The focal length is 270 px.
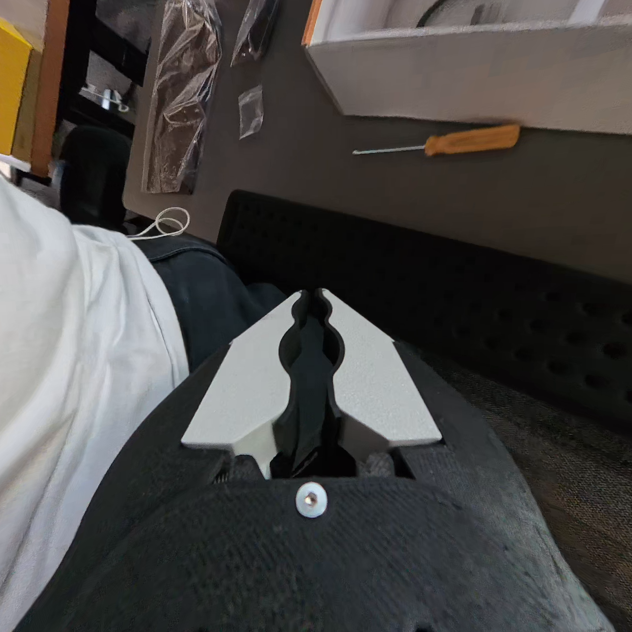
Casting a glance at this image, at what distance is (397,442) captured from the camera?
0.064 m

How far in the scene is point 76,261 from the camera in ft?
0.548

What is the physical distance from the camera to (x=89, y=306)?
16.5 centimetres

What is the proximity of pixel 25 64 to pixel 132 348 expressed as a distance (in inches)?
36.79

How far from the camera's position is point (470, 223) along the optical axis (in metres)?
0.235

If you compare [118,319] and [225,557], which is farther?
[118,319]

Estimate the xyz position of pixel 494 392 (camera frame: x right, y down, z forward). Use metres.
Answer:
(0.549, 0.235, 0.816)

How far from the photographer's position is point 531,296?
0.201 m

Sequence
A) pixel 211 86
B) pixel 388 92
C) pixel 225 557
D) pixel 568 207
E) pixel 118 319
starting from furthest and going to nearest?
pixel 211 86 > pixel 388 92 > pixel 568 207 > pixel 118 319 > pixel 225 557

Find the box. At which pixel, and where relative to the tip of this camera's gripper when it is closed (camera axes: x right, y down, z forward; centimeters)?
[479, 68], offset (11.3, -15.6, 2.8)

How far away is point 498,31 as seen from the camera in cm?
15.5

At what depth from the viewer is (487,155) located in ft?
0.750

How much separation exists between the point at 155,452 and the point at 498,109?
30.2cm

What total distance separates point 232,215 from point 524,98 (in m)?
0.308

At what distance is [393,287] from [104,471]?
9.54 inches

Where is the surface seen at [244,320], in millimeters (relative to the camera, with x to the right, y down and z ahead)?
(-60, 4, 221)

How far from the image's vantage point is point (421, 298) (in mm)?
239

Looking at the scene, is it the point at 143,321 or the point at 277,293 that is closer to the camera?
the point at 143,321
